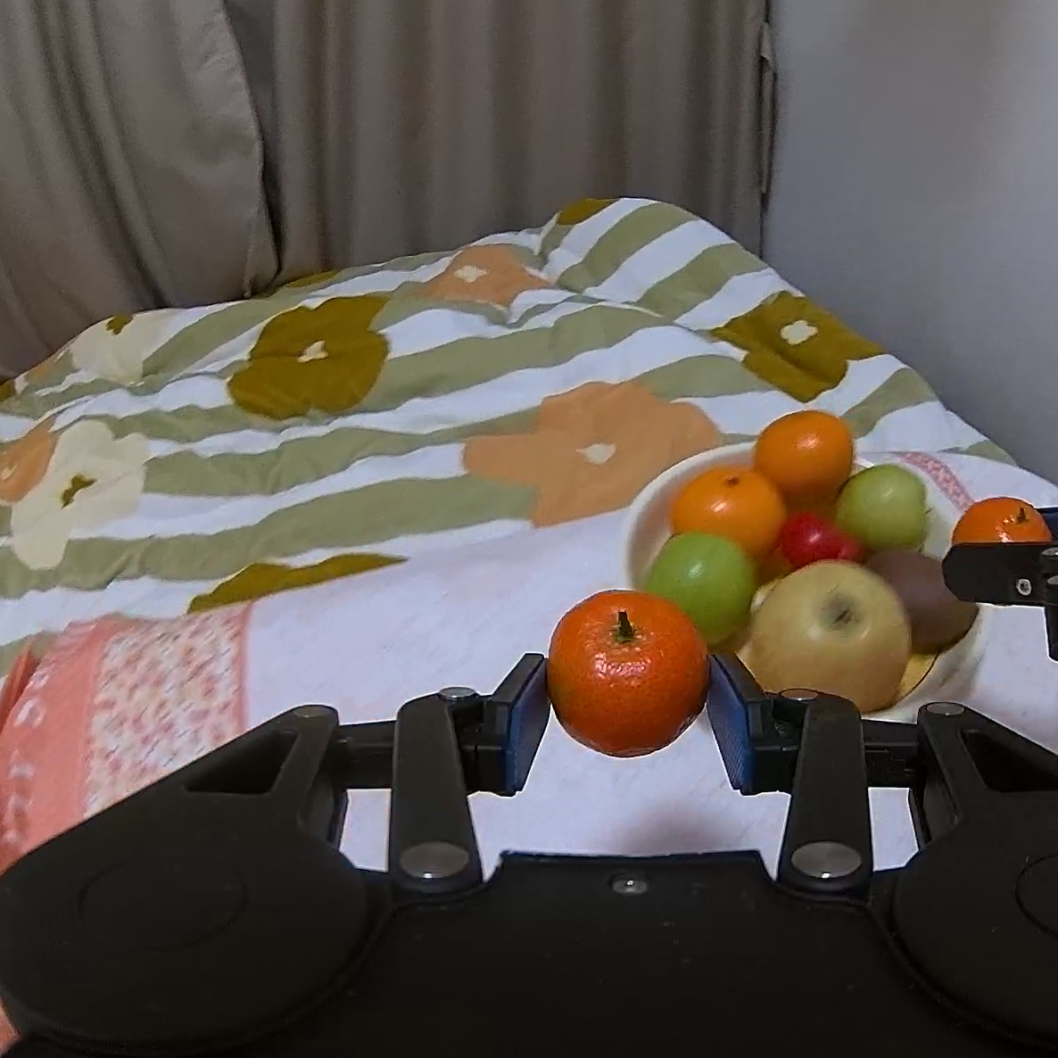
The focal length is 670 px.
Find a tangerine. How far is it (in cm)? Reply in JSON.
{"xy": [628, 673], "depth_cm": 13.5}
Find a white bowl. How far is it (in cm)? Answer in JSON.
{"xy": [935, 677], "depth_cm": 29.4}
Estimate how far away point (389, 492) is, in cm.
67.5
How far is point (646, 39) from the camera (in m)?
1.103
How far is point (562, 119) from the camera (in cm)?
116.6
